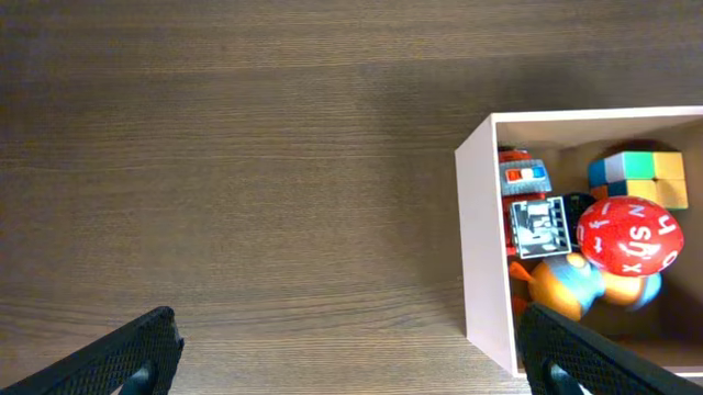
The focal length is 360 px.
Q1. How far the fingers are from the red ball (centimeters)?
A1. 26.2

